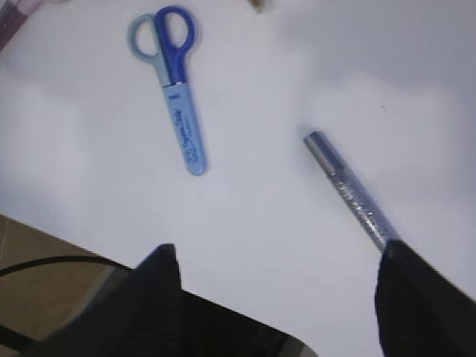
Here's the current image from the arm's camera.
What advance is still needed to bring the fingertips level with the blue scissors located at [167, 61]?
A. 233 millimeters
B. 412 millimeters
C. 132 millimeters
A.
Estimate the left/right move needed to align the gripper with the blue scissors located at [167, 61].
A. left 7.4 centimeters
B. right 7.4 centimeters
A.
